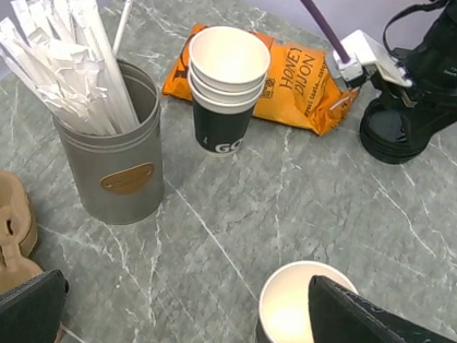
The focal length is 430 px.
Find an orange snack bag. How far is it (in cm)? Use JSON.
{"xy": [301, 96], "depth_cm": 59.7}
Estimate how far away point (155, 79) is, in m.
0.633
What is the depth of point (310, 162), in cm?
57.4
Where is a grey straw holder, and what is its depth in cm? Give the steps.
Location: (117, 169)
Edges: (68, 162), (160, 129)
Size in pixels = √((160 - 68)² + (162 - 129)²) = 98 px
Physical size ≈ 9.8 cm
Depth = focal length · physical size / size in pixels = 430 · 9.8 / 98 = 43.0 cm
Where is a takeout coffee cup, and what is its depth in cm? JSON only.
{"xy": [284, 329], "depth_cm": 37.7}
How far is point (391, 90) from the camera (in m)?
0.441
